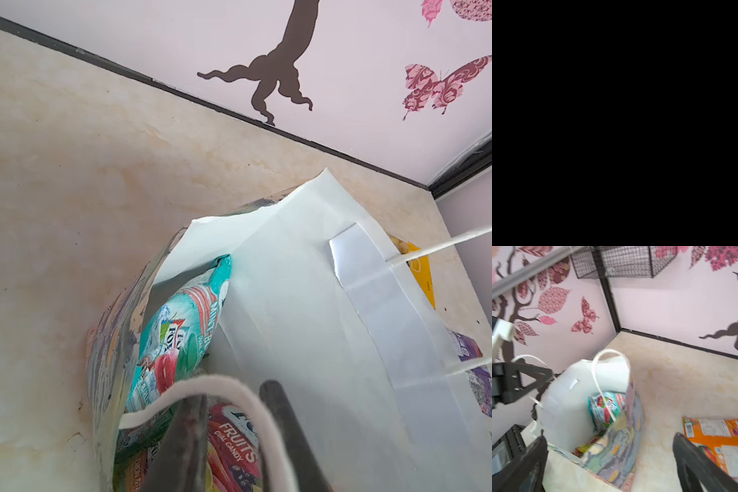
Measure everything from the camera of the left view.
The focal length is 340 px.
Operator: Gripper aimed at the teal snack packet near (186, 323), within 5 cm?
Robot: No.
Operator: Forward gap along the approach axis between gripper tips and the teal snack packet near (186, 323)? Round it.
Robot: 15 cm.
